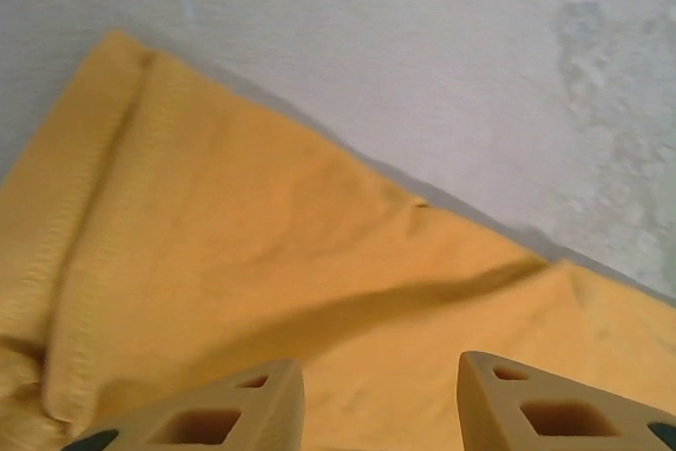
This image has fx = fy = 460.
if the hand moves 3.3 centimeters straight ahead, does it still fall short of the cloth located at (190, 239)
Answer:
yes
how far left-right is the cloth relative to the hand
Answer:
Maybe 6.6 centimeters left.
